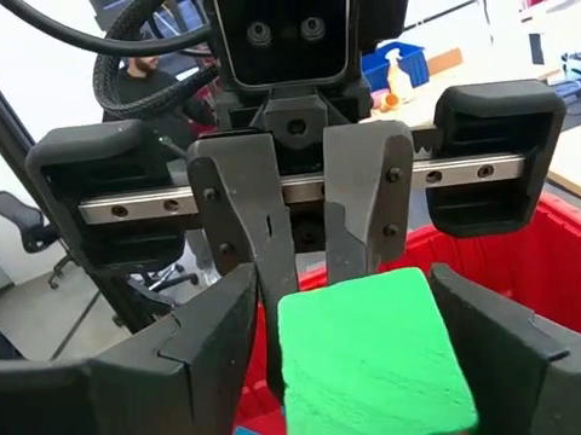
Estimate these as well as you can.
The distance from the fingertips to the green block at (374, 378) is 4.1cm.
